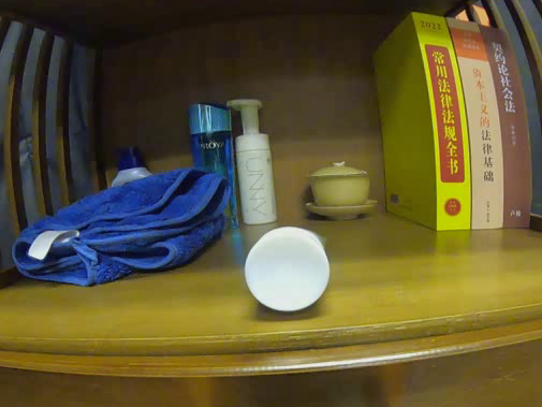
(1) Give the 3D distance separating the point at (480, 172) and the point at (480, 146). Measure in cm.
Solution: I'd say 3.6 cm.
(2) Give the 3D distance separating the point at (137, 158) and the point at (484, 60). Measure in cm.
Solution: I'd say 53.3 cm.
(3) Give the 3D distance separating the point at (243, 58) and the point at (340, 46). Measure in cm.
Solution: I'd say 15.9 cm.
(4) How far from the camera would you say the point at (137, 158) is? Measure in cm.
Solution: It's roughly 55.8 cm from the lens.
